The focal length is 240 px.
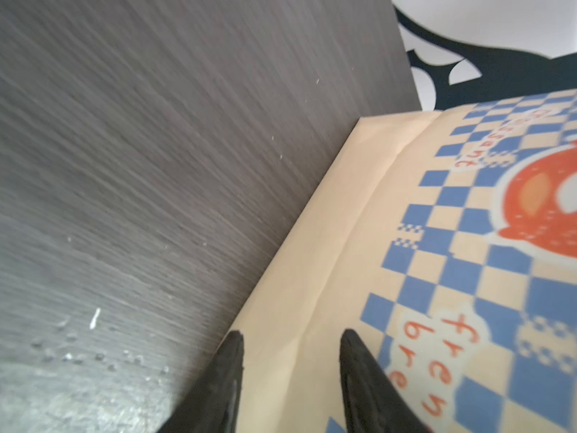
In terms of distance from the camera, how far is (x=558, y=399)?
2.87 inches

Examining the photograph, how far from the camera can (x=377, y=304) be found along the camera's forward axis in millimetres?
117

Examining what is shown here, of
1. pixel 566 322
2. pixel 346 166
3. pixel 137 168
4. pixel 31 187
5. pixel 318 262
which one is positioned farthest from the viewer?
pixel 346 166

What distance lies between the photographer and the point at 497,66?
30.4 centimetres

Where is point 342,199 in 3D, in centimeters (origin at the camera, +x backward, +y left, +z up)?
(-18.4, -4.1, 1.2)

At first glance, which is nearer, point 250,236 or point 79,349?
point 79,349

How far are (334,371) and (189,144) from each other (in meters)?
0.136

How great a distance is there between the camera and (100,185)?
11.6 cm

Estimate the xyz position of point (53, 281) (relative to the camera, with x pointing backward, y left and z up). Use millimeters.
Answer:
(-110, 107, -27)

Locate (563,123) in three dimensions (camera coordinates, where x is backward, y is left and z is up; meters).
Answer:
(-0.124, -0.143, 0.045)

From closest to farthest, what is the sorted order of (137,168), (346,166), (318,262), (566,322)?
(566,322) → (137,168) → (318,262) → (346,166)

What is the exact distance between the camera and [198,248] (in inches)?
6.02

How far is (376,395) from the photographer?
0.064 metres

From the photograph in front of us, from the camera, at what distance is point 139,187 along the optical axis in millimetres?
127

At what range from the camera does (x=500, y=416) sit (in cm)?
7.6

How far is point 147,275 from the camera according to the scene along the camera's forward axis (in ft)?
0.444

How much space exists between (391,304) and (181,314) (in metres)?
0.121

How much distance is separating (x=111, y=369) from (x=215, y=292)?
6.3cm

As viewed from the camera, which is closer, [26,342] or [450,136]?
[26,342]

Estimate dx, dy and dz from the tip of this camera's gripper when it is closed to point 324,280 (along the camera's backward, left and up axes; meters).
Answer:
(-0.049, -0.022, 0.012)

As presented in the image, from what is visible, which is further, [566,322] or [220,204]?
[220,204]

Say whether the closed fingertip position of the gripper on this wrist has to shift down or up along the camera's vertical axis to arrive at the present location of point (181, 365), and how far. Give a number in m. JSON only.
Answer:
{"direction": "down", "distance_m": 0.041}

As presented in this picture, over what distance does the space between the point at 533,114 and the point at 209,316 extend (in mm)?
231

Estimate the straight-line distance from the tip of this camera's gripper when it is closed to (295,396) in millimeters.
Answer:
41

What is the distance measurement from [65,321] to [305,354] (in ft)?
0.383

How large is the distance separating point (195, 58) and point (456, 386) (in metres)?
0.186

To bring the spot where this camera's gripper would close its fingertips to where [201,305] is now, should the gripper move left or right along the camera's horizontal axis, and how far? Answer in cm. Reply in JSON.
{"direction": "left", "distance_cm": 5.6}
